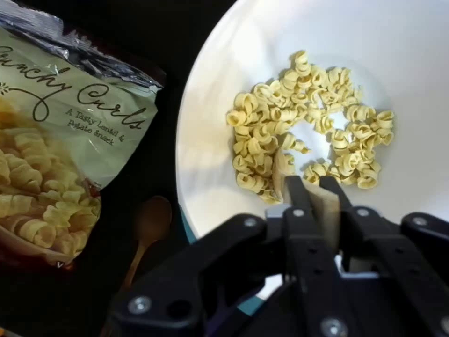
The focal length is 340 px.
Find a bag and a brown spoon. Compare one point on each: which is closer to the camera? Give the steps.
Bag: pixel (53, 106), depth: about 36.1 cm
Brown spoon: pixel (154, 214), depth: about 44.1 cm
Comparison: 36.1 < 44.1
Answer: bag
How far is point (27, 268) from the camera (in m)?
0.441
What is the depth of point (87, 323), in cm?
46.5
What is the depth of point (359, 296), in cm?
8.8
